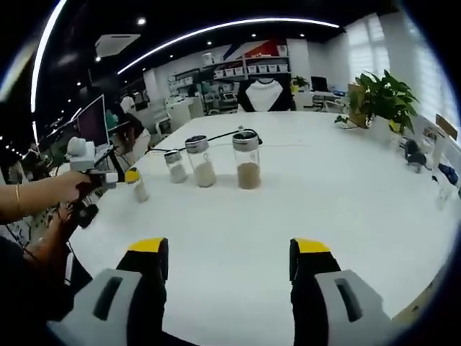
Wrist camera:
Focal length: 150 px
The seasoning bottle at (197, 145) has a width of five centimetres.
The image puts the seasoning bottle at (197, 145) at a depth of thirty-three centimetres.
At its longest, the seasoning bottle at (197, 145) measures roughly thirteen centimetres.
